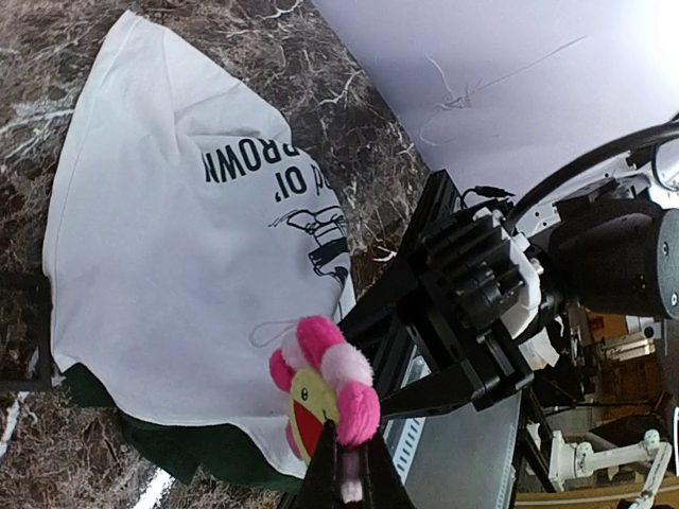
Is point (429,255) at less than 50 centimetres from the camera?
yes
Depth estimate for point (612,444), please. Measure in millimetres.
1906 millimetres, roughly.
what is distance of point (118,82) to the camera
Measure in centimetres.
Roughly 24.0 centimetres from the viewpoint.
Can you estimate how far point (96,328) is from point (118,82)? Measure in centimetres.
They're about 19.9 centimetres apart.
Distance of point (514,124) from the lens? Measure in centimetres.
About 62.1 centimetres.
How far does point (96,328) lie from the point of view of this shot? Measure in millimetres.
Maybe 174 millimetres.
